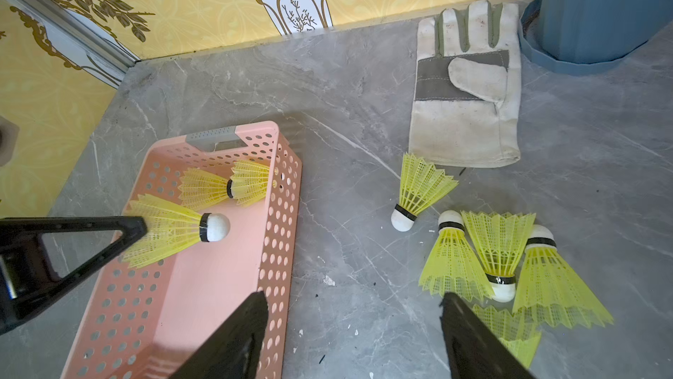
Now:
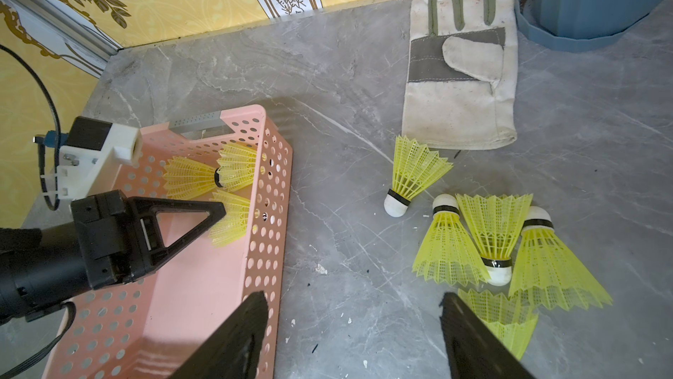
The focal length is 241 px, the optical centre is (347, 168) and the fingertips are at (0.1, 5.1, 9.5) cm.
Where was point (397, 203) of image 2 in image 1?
[403, 217]
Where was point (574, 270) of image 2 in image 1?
[576, 289]
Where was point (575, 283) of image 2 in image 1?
[577, 302]
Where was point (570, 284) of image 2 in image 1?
[572, 303]
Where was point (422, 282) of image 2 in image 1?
[427, 296]
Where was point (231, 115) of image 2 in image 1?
[245, 131]
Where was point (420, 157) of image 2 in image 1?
[427, 175]
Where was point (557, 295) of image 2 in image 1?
[560, 313]
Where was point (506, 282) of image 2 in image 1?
[510, 298]
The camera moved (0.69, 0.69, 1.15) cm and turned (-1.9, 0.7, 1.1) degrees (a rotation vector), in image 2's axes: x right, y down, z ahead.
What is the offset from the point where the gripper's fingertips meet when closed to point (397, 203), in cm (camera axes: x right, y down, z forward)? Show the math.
In image 1: (403, 217)
Lens distortion: small
With the camera's turn undone = (403, 217) rotated by (1.9, -0.7, -1.1) degrees = (400, 208)
Disparity in y = 208 - 203 = 5 px, too small to triangulate
Depth by eye ≈ 26.1 cm
Right of the camera ≈ 5.4 cm
Down from the camera ≈ 3.5 cm
From the fingertips = (right, down, depth) - fingertips = (5.4, 3.5, 26.1) - (0.1, 5.1, 9.5) = (5.3, -1.6, 16.6) cm
Between the fingers? no
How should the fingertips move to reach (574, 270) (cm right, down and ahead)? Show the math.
In image 1: (576, 289)
Lens distortion: small
With the camera's turn undone = (576, 289) rotated by (1.9, -0.7, -1.1) degrees = (569, 274)
Disparity in x = 569 - 574 = -5 px, too small to triangulate
Depth by eye ≈ 18.3 cm
Right of the camera ≈ 17.3 cm
Down from the camera ≈ 7.2 cm
From the fingertips = (right, down, depth) - fingertips = (17.3, 7.2, 18.3) - (0.1, 5.1, 9.5) = (17.2, 2.1, 8.8) cm
Between the fingers? no
